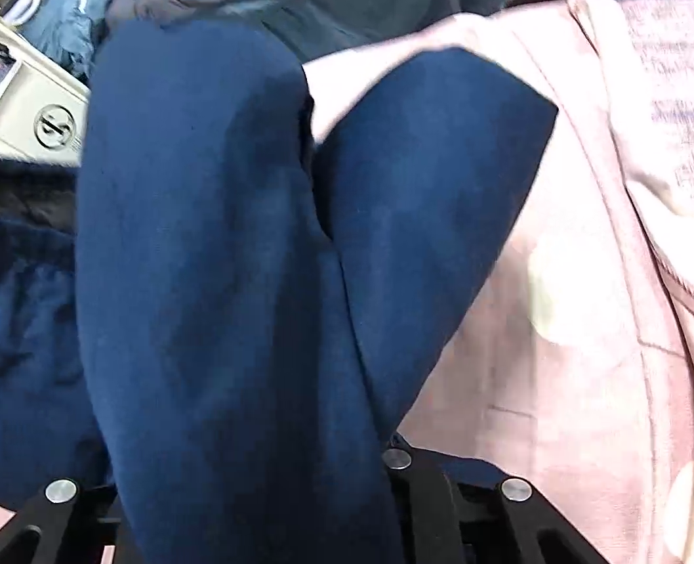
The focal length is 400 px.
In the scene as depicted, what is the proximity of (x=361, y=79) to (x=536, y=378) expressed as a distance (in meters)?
0.33

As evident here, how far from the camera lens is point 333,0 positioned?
709 mm

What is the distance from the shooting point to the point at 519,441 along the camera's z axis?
24.0 cm

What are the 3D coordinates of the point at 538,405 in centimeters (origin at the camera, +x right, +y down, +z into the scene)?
(13.2, 8.1, 24.4)

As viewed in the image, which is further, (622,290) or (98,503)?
(622,290)

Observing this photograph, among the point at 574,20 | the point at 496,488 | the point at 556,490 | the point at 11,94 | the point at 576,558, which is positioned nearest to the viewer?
the point at 576,558

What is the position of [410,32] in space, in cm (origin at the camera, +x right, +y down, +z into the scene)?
(15.7, -53.7, 75.8)

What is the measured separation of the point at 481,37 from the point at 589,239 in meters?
0.25

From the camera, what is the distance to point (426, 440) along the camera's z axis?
26.8 cm

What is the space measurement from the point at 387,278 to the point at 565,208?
9.82 inches

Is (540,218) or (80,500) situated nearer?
(80,500)

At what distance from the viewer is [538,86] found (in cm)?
30.8

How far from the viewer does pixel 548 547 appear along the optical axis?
0.06 metres

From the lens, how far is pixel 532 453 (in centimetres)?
23.2

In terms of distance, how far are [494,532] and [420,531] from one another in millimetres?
18

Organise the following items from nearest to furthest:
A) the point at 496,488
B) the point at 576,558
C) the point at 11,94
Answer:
the point at 576,558 → the point at 496,488 → the point at 11,94

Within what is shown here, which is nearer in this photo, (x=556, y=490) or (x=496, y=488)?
(x=496, y=488)

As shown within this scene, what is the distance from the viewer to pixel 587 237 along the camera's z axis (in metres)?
0.26

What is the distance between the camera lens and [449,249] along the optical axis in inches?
3.59

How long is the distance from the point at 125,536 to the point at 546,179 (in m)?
0.33

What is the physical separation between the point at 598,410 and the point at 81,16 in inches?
63.13

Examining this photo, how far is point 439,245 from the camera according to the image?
9.0 cm

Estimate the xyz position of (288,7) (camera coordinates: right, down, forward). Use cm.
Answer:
(-10.6, -61.6, 75.5)
